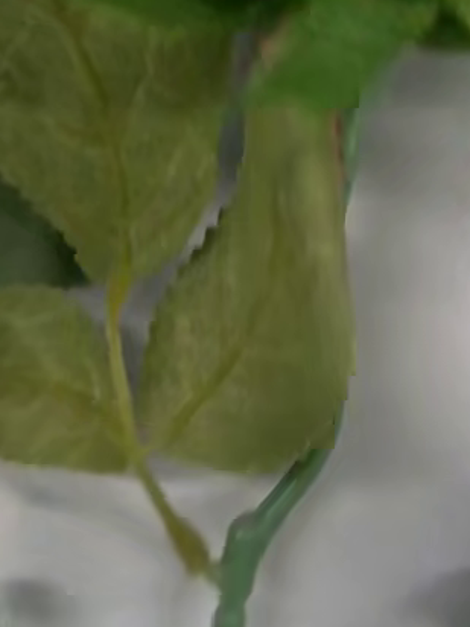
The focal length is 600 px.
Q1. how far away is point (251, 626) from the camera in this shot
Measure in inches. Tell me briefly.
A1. Roughly 4.2 inches from the viewpoint.

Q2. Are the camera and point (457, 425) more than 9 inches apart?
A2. Nope

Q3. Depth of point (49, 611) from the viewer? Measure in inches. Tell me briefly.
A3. 4.4 inches from the camera.

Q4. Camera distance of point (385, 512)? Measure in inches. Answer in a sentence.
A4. I'd estimate 4.0 inches.

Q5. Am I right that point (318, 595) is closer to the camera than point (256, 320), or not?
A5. Nope

